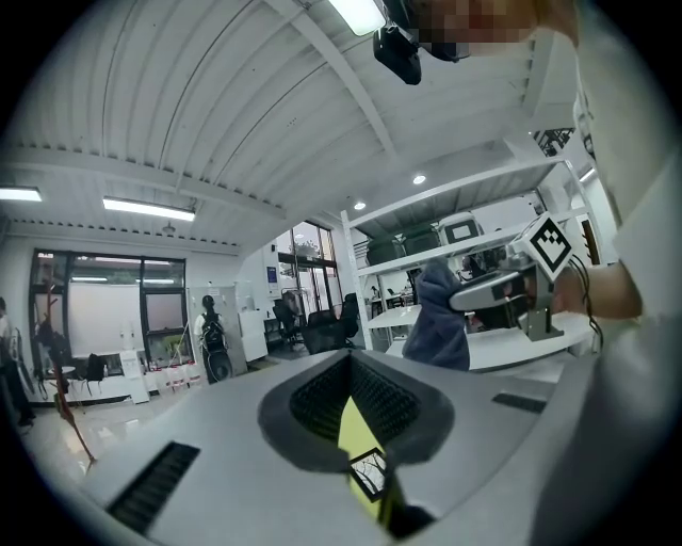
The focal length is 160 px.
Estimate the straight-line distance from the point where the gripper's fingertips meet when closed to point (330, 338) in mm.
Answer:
1861

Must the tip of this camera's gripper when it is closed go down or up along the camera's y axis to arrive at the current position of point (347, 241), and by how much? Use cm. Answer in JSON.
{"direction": "up", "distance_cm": 32.3}

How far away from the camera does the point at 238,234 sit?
3010 millimetres

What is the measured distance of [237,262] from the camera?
3538mm

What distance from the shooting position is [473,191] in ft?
3.400

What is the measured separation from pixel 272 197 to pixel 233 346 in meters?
2.847

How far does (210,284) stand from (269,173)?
2396 millimetres

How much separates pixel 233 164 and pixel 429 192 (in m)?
2.055

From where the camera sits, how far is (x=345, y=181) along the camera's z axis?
204.3cm

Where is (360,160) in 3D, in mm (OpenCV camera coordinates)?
(210, -1468, 1853)

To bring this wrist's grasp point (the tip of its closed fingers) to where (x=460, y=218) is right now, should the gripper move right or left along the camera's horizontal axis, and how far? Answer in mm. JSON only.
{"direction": "right", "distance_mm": 881}

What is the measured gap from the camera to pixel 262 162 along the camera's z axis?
5.102 ft

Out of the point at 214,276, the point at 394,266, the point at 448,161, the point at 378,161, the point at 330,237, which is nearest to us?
the point at 394,266

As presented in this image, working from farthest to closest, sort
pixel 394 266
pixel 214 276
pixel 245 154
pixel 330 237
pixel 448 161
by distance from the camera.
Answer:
pixel 330 237, pixel 448 161, pixel 214 276, pixel 245 154, pixel 394 266

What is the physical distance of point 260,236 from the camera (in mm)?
3111

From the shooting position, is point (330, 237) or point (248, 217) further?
point (330, 237)

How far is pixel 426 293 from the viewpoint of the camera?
0.671ft

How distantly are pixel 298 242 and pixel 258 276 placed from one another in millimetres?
2322

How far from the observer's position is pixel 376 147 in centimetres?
166.7

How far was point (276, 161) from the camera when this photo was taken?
1.606 meters

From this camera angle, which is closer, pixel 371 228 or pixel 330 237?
pixel 371 228

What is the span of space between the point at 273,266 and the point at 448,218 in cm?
438.8

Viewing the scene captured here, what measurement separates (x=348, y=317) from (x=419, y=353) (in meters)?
2.695

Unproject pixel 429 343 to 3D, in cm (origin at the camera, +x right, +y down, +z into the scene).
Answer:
(12.2, 10.2, 20.5)

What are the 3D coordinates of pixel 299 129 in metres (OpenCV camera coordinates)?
(-0.446, -1.437, 1.272)

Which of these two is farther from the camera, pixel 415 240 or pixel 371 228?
pixel 371 228

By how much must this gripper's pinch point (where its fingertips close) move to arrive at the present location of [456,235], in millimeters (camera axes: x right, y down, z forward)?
(837, -338, 950)
